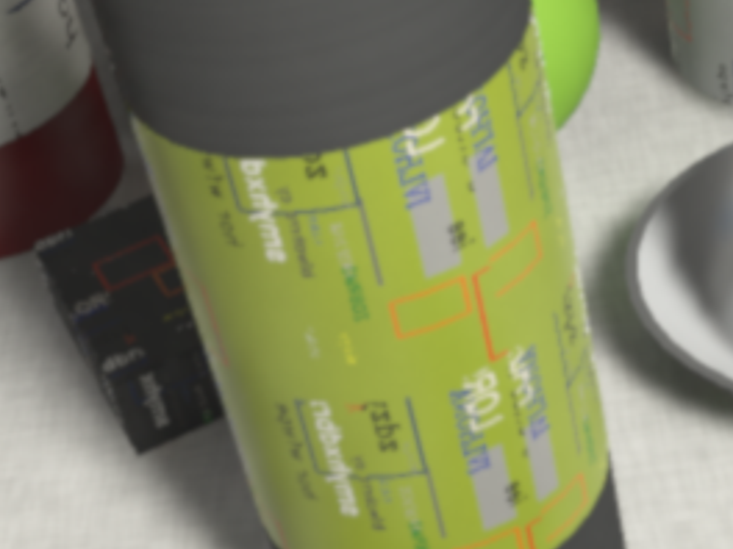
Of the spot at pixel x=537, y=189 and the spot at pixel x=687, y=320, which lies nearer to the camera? Pretty sure it's the spot at pixel x=537, y=189.
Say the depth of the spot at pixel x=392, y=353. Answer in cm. It's about 33.8 cm away.
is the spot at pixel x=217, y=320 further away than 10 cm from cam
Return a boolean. true
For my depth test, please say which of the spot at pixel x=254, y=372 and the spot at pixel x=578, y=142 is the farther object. The spot at pixel x=578, y=142 is more distant.
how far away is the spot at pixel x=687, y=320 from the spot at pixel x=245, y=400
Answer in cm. I'd say 14.8 cm.
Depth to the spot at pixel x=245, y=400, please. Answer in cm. About 36.2 cm.
